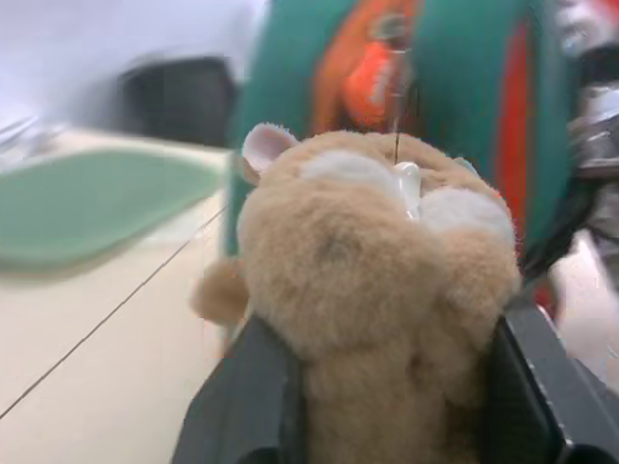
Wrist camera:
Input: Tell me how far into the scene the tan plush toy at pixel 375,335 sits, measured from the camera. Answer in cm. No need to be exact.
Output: 7 cm
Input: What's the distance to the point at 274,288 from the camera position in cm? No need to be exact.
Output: 7 cm
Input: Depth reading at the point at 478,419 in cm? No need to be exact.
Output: 7 cm
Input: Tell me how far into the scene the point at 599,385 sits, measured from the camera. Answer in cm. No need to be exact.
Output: 6 cm
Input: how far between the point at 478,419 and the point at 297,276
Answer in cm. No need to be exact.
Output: 4 cm
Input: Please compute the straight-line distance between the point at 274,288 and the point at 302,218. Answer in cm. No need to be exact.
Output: 1 cm
